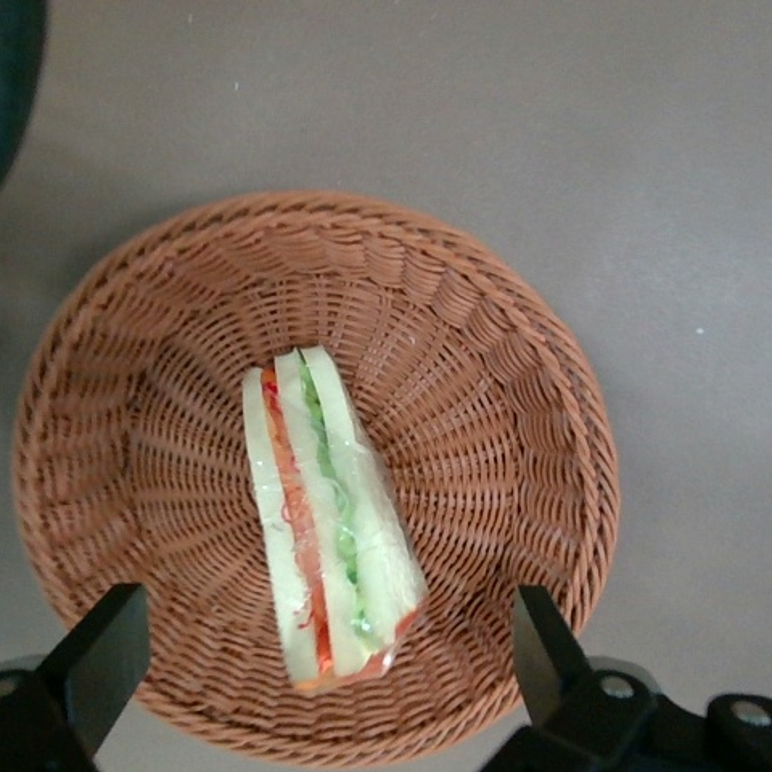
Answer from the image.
Compared with the fingertips, the sandwich located at (322, 505) sits off to the side by 0.5 inches to the left.
The remaining forward travel before the fingers are even with the sandwich located at (322, 505) is 4.2 inches.
